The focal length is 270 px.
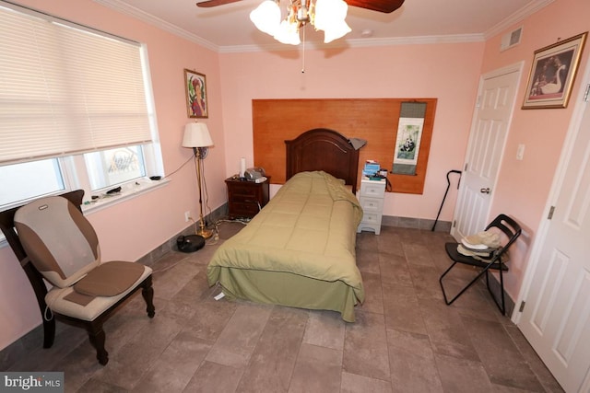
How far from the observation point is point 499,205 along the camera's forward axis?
8.49 ft

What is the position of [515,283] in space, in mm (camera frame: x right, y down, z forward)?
(1844, 732, 2227)

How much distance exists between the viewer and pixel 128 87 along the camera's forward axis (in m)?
2.53

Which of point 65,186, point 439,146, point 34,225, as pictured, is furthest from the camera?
point 439,146

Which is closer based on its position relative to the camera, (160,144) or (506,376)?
(506,376)

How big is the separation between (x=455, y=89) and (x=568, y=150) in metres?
1.97

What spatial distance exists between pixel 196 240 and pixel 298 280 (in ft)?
5.42

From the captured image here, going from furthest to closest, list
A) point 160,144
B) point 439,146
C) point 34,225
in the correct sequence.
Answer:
point 439,146 → point 160,144 → point 34,225

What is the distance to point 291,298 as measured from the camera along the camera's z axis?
7.42ft

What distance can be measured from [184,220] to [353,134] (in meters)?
2.59

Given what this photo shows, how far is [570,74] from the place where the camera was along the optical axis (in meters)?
1.79

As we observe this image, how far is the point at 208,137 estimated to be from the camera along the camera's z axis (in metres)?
3.23

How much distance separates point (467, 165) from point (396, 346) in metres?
2.59

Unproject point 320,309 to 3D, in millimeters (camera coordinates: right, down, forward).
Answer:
(214, 957, 2250)

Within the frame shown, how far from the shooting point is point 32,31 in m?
1.78

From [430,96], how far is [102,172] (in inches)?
152

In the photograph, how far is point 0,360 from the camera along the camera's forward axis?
1704 millimetres

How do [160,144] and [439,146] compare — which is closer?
[160,144]

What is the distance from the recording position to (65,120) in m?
2.02

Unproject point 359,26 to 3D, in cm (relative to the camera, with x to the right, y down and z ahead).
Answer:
(70, -186, 291)

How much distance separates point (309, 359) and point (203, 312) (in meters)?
0.97

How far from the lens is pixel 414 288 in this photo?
2.57m

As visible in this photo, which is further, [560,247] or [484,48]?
[484,48]
